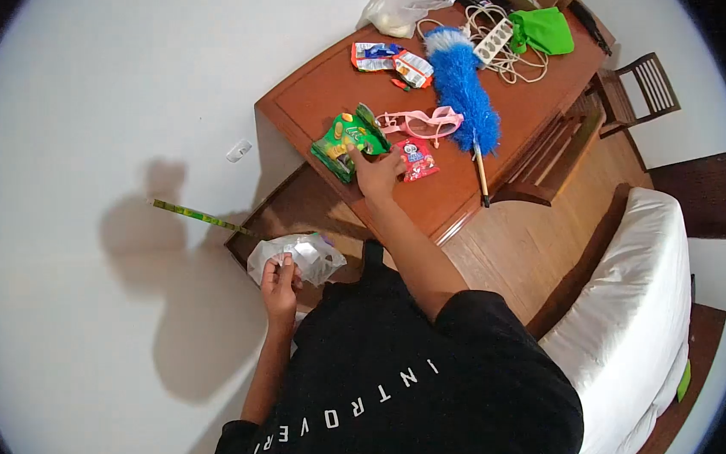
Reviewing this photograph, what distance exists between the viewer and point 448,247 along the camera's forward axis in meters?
1.351

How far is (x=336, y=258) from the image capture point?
0.533m

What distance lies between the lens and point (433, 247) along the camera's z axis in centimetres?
38.4

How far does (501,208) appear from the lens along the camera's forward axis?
1381 millimetres

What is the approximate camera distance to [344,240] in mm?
1343

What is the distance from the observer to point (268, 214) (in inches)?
50.67

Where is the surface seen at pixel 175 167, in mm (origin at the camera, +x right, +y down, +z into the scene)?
(-447, -150, 502)

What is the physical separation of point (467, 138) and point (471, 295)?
395mm

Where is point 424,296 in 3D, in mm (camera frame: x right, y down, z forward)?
(93, 102, 373)

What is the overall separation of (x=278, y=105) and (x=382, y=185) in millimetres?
365

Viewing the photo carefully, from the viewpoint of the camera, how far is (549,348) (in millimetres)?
1030

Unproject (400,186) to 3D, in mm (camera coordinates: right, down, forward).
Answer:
(85, -93, 588)

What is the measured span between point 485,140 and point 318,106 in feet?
1.358

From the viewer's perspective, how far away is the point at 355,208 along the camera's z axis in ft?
1.933

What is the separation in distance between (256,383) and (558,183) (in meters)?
0.773

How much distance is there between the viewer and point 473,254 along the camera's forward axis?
1376 millimetres
